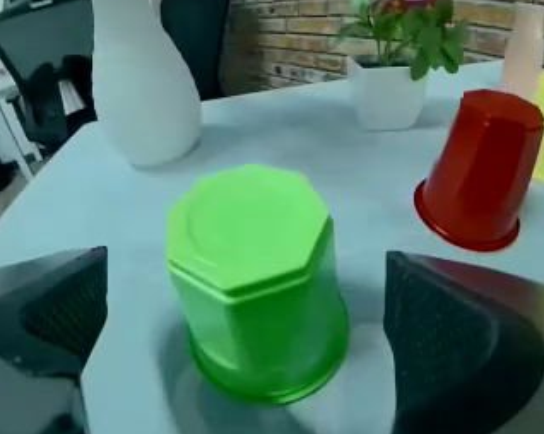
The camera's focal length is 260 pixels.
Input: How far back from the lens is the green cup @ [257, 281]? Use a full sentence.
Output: The z-distance from the camera to the green cup @ [257, 281] is 0.068m.
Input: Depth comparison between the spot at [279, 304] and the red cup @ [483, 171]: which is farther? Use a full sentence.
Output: Seen from the camera, of the spot at [279, 304] and the red cup @ [483, 171] the further one is the red cup @ [483, 171].
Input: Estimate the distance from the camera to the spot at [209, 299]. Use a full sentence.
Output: The spot at [209, 299] appears at a camera distance of 0.075m.
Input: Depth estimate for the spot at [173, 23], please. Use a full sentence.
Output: The spot at [173, 23] lies at roughly 0.871m from the camera.
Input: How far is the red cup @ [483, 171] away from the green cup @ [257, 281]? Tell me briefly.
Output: Straight-line distance, the red cup @ [483, 171] to the green cup @ [257, 281]: 0.128m.
